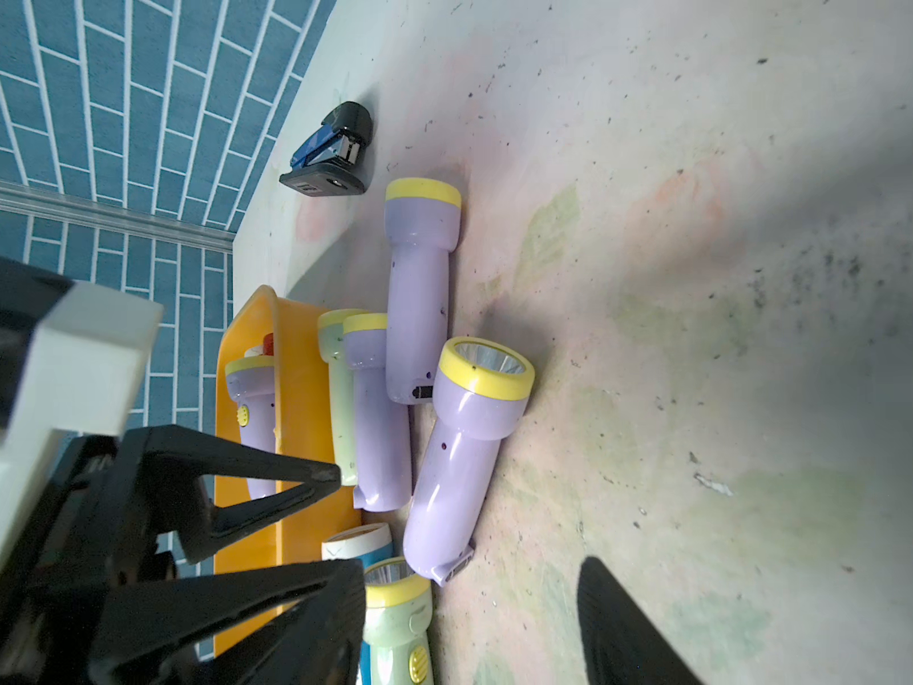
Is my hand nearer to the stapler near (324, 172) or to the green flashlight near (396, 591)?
green flashlight

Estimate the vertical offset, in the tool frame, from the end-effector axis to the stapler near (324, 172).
up by 7.1 cm

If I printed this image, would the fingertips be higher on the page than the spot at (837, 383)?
no

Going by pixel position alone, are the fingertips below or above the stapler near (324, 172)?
below

